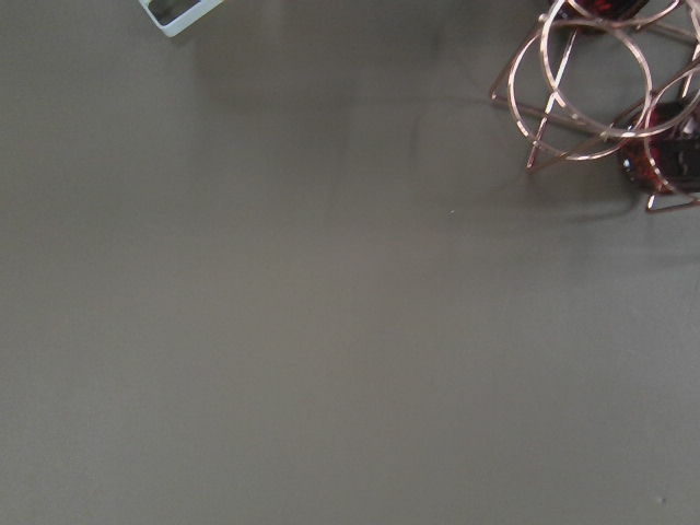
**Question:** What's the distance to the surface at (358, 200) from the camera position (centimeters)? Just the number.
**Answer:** 39.3

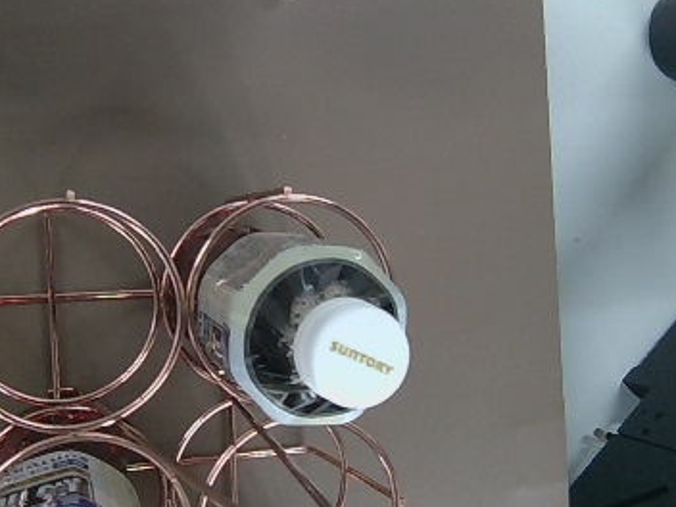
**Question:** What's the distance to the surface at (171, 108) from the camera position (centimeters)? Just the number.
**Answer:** 44.8

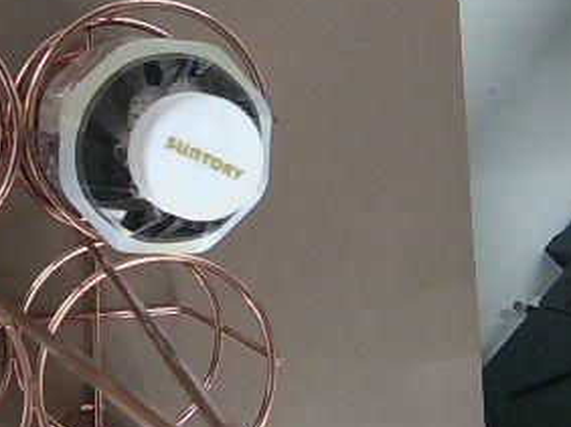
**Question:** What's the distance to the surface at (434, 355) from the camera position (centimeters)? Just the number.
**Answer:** 50.3

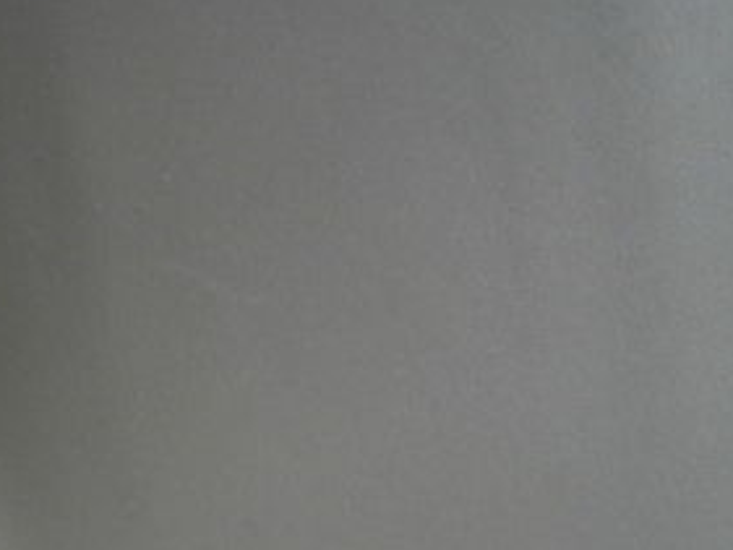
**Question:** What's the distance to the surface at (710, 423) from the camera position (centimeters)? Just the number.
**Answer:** 28.8

